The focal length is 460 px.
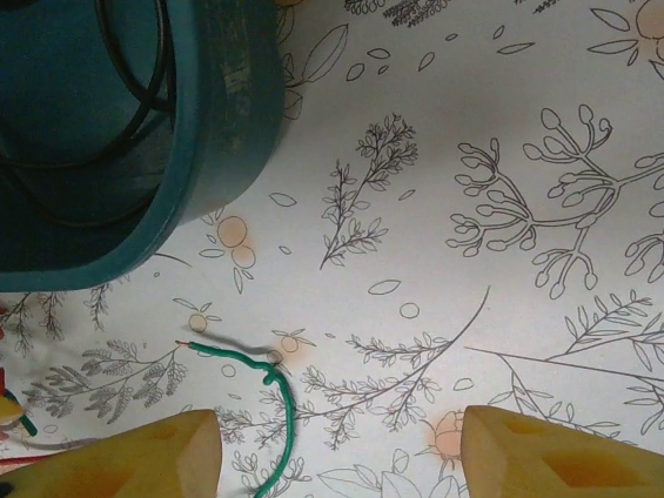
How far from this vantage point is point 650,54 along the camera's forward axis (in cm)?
11.3

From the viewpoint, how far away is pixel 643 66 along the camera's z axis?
114mm

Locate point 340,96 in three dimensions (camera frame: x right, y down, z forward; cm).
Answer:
(0.3, -4.7, 14.2)

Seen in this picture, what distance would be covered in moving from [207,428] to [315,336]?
0.082 metres

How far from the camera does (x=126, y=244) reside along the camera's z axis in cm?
9.9

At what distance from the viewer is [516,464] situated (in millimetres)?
66

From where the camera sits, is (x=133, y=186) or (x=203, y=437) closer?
(x=203, y=437)

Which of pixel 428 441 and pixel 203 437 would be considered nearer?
pixel 203 437

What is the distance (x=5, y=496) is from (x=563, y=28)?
0.489 feet

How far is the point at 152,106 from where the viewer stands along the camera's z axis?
6.27 inches

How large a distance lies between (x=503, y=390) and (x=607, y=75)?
0.315 feet

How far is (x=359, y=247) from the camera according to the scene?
0.497 feet

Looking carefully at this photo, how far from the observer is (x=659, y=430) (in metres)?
0.132

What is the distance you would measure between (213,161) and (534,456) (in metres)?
0.082

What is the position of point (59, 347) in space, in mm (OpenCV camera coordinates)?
(-128, 46, 215)

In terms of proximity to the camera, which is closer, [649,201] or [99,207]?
[649,201]

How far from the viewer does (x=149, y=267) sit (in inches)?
7.25

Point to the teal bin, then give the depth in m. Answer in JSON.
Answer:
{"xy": [221, 93], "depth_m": 0.094}
